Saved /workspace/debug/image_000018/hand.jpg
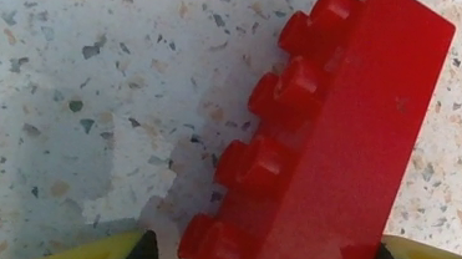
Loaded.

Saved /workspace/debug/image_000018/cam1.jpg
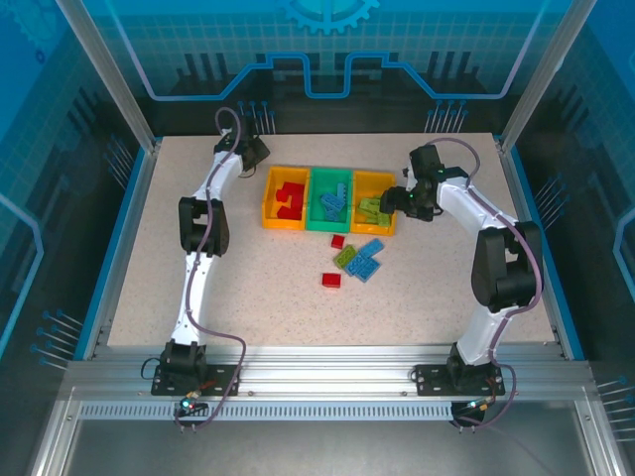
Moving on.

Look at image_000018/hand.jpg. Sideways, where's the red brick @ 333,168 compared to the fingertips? Right by 0.5 inches
